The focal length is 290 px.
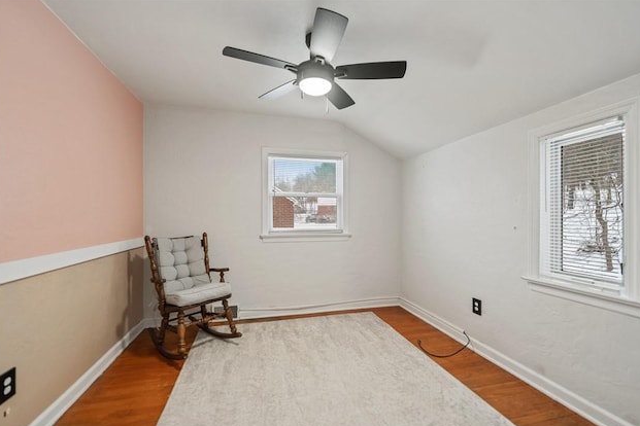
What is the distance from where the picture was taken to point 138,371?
2247mm

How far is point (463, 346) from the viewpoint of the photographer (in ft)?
8.69

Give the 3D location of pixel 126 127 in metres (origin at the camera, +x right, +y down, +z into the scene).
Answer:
(-1.78, -0.79, 2.71)

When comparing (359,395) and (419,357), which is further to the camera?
(419,357)

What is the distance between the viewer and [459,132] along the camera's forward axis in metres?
2.73

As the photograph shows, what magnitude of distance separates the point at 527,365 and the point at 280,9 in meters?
2.90

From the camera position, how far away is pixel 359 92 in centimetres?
271

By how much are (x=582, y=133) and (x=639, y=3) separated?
29.9 inches

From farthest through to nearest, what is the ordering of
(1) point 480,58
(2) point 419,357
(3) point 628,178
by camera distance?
(2) point 419,357 > (1) point 480,58 > (3) point 628,178

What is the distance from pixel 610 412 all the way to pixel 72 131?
3635 mm

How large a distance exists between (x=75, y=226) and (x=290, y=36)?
1.88m

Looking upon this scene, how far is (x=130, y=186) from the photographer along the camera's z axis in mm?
2785

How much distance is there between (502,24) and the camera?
5.13 feet

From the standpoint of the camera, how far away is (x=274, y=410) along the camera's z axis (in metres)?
1.79

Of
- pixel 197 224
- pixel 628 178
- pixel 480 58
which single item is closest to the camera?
pixel 628 178

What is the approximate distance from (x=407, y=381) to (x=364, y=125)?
2.61 metres

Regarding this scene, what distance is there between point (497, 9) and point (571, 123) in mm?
912

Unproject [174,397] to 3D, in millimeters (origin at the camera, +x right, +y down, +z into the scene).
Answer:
(-948, 1208, 1910)

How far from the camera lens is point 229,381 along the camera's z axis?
6.86 ft

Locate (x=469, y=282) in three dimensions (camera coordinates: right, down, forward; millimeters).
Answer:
(1404, 653, 2726)

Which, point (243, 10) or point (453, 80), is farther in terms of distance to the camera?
point (453, 80)

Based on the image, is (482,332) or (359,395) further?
(482,332)

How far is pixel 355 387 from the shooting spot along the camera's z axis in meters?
2.00
